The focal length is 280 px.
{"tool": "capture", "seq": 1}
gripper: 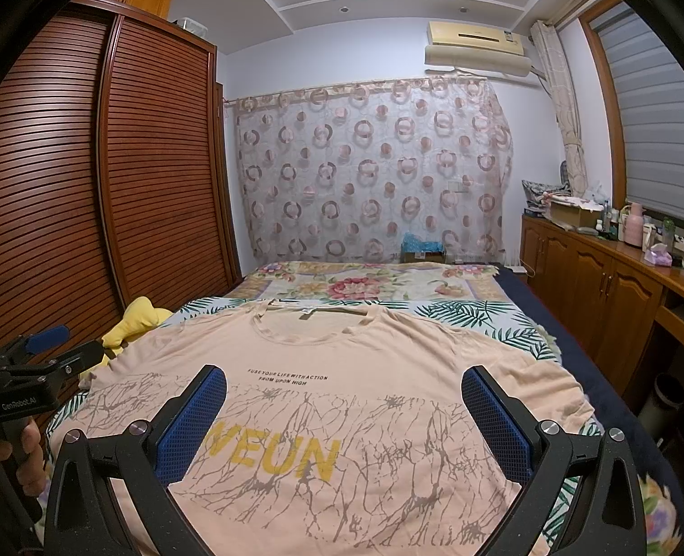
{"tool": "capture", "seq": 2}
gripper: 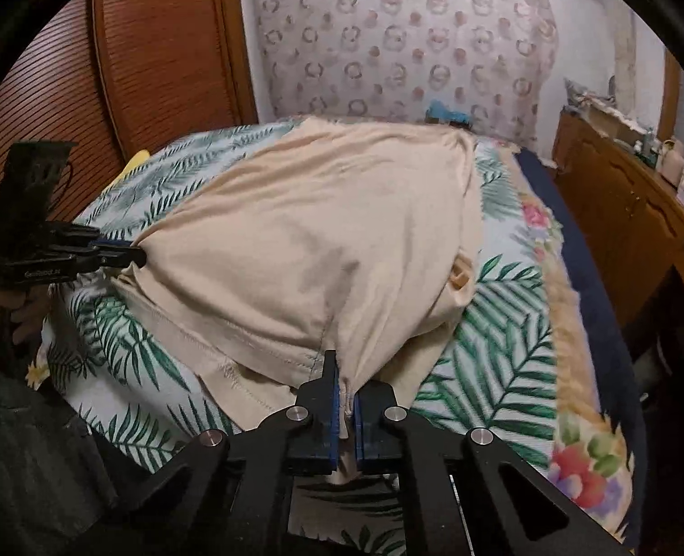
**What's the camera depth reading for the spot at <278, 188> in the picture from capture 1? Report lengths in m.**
2.10 meters.

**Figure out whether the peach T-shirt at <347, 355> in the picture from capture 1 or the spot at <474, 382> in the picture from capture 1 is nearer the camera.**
The spot at <474, 382> in the picture from capture 1.

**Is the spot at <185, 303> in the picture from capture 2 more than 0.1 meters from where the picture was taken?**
Yes.

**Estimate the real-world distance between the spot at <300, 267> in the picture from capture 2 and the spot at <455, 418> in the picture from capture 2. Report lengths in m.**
0.12 meters.

